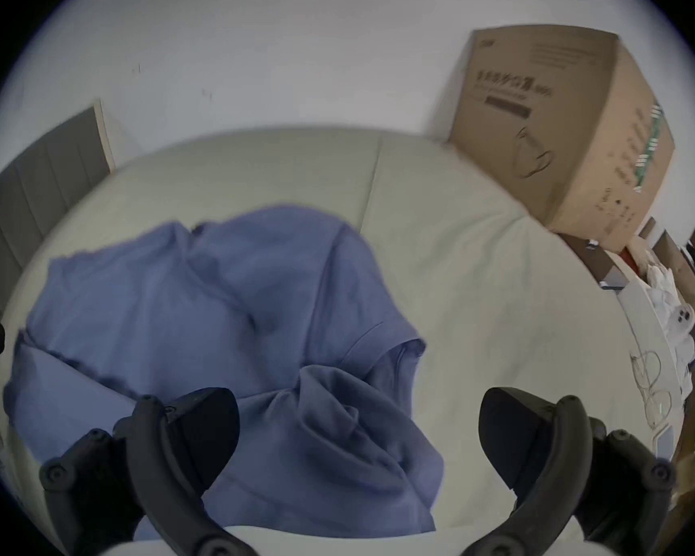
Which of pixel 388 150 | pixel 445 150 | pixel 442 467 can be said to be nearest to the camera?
pixel 442 467

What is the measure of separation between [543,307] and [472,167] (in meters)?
0.476

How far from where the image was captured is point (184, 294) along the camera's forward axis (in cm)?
21.6

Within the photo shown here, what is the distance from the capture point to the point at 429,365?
0.509 feet

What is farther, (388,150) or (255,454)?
(388,150)

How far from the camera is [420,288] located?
206 millimetres

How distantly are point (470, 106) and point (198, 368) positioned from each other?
0.956 meters

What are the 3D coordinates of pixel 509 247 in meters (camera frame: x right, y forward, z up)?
(0.232, 0.273, 0.045)

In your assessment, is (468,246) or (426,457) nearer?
(426,457)

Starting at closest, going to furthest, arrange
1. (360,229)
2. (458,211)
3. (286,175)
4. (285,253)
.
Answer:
(285,253) → (360,229) → (458,211) → (286,175)

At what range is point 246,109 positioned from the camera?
0.627 m

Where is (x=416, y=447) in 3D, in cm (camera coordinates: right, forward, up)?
(4.9, 13.2, -12.4)

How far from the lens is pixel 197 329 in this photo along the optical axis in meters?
0.197

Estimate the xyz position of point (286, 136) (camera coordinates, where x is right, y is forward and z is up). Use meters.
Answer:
(-0.170, 0.535, 0.383)

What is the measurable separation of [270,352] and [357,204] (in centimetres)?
21.2

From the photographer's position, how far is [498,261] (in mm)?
247

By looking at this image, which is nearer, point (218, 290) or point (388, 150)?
point (218, 290)

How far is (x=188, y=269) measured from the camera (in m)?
0.230

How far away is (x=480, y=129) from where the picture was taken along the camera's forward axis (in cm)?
53.9

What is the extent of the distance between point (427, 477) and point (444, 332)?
12.0 centimetres

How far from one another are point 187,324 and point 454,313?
0.264 metres

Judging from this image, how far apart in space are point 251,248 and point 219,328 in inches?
3.39

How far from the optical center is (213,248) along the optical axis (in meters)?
0.224
